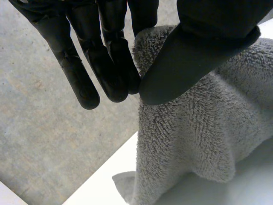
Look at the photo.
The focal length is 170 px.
<question>Given 160 centimetres, is the point at (84, 152) nearer the camera than that?
(A) No
(B) Yes</question>
<answer>(B) Yes</answer>
<question>Does the point at (58, 85) lie beyond 100 centimetres of the camera?
(A) Yes
(B) No</question>
<answer>(B) No</answer>
<question>Let me know the depth of the point at (89, 154).
(A) 70 centimetres
(B) 121 centimetres</question>
<answer>(A) 70 centimetres</answer>
<question>I want to know how far the point at (1, 136) is from the camera.
(A) 43 centimetres
(B) 88 centimetres
(C) 61 centimetres
(D) 125 centimetres</question>
<answer>(C) 61 centimetres</answer>
<question>Checking: how far is the point at (38, 104) from my camera right now?
(A) 32 centimetres
(B) 92 centimetres
(C) 65 centimetres
(D) 45 centimetres</question>
<answer>(C) 65 centimetres</answer>
<question>depth from camera for the point at (84, 188)
(A) 16 centimetres
(B) 63 centimetres
(C) 32 centimetres</question>
<answer>(B) 63 centimetres</answer>
<question>What is the distance between the point at (84, 152) and the point at (58, 85), measured point to point?
(A) 222 centimetres
(B) 29 centimetres
(C) 58 centimetres
(D) 113 centimetres</question>
<answer>(B) 29 centimetres</answer>
<question>From the camera, how far is the point at (48, 186)?
(A) 283 centimetres
(B) 136 centimetres
(C) 65 centimetres</question>
<answer>(C) 65 centimetres</answer>
